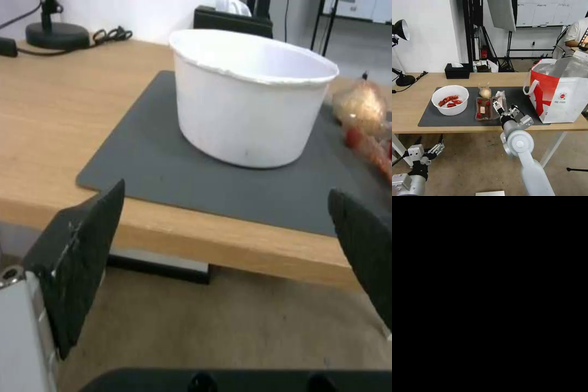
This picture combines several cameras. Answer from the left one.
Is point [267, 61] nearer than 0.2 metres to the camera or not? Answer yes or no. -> No.
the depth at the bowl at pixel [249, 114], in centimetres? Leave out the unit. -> 29.2
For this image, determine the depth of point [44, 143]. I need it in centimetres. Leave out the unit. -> 33.9
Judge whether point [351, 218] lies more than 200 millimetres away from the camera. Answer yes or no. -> No.
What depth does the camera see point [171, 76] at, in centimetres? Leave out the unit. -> 56.9
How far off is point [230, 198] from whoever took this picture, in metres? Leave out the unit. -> 0.295
